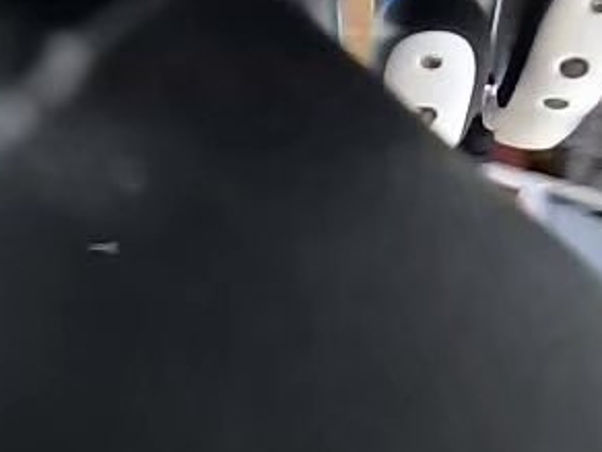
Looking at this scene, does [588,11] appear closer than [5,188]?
No

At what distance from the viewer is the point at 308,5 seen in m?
0.09

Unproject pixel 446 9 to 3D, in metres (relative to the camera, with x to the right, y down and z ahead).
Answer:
(0.021, -0.031, 0.086)

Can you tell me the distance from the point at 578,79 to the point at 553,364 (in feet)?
0.25

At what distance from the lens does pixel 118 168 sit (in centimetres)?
5.3

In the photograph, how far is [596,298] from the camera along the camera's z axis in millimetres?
65

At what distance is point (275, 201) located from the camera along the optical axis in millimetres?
53

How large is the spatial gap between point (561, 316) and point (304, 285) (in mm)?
25

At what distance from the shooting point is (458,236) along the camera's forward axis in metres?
0.06

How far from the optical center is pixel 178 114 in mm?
54

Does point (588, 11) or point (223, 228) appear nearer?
point (223, 228)

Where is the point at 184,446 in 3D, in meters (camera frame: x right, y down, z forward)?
(-0.008, 0.015, 0.043)

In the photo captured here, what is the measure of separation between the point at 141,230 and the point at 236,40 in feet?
0.06

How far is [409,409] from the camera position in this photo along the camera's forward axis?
0.05 metres

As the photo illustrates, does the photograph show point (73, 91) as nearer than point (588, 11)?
Yes

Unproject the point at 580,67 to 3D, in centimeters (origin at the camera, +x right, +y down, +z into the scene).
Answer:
(5.2, -2.9, 11.0)

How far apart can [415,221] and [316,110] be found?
0.01 m

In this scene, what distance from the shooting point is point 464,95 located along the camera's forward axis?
0.10m

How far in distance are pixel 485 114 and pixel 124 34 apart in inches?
3.02

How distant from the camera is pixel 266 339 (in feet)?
0.16

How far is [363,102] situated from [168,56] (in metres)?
0.02
